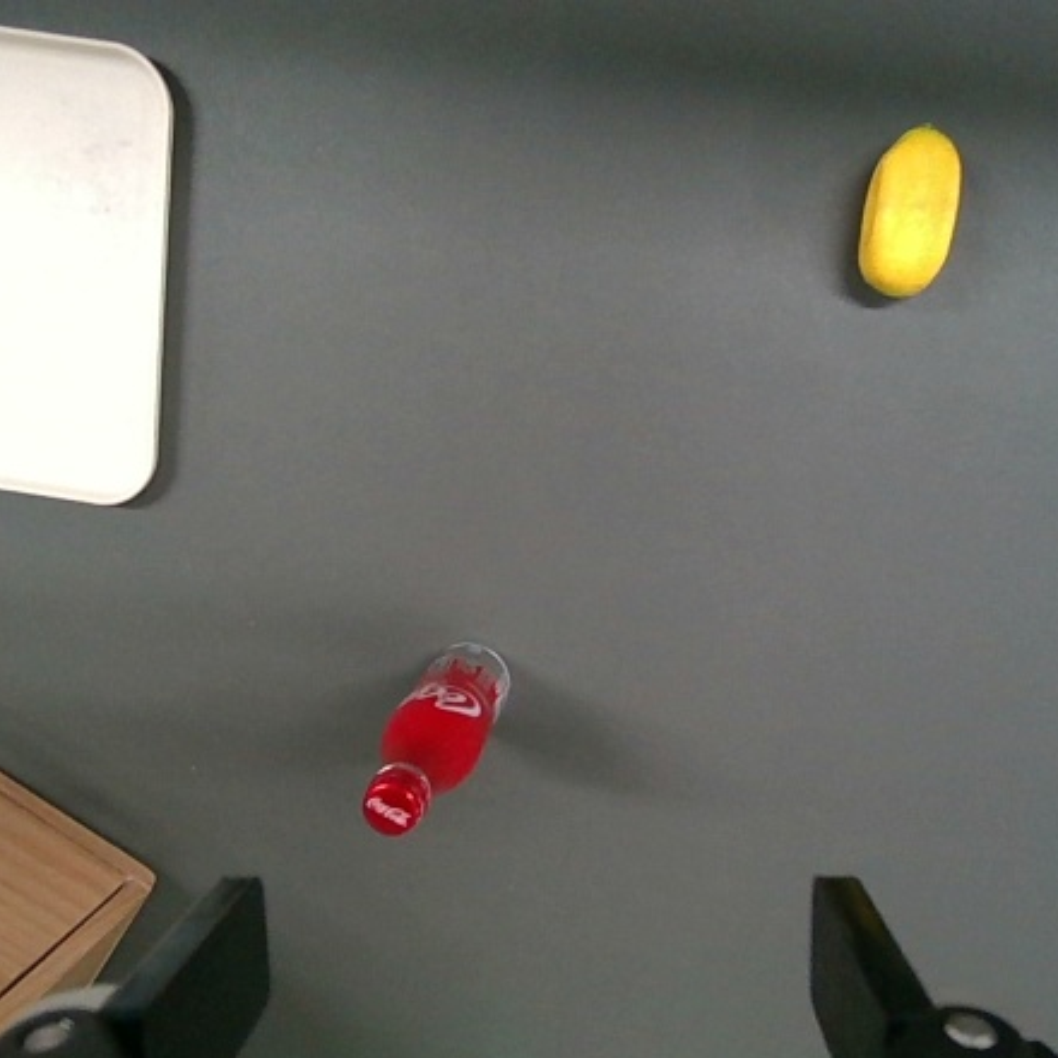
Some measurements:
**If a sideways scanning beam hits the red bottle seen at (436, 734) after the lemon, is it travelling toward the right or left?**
left

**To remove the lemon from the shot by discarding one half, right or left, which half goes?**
right

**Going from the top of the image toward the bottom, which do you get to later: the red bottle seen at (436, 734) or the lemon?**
the red bottle

